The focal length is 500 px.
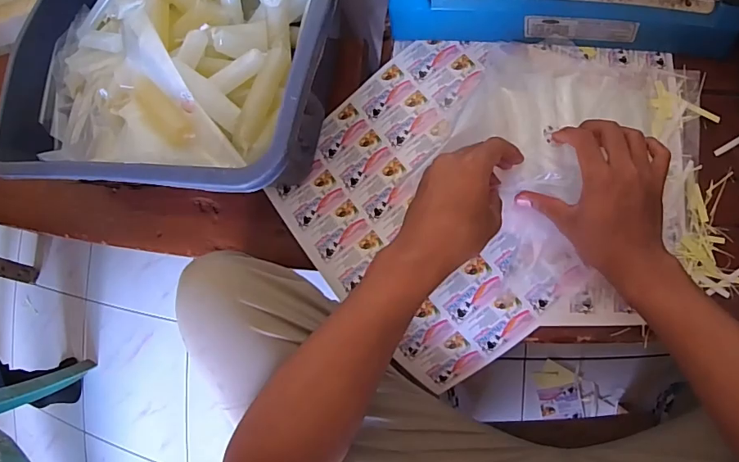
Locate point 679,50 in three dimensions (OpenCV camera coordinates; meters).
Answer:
(0.338, -0.194, 0.449)

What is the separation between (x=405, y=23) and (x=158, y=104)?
0.291 meters

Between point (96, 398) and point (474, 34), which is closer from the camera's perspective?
point (474, 34)

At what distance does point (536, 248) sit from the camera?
463 millimetres

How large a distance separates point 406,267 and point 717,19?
1.350ft

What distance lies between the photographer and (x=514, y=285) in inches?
18.70

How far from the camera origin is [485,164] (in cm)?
40.9

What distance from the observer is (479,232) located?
40.7cm

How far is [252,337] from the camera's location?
0.410m

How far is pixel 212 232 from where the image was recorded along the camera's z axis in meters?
0.587

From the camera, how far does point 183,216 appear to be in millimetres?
601

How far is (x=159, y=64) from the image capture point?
498 millimetres

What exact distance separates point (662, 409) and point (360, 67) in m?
0.620

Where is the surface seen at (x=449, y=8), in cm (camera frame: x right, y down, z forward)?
(7.9, -23.1, 48.4)

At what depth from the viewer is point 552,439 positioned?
582 millimetres

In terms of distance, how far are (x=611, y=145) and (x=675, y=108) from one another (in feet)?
0.443

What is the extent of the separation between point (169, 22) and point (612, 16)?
51.4 cm

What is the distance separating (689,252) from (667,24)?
245 millimetres

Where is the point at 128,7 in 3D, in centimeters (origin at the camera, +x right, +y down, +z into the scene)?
(-34.2, -28.3, 57.9)
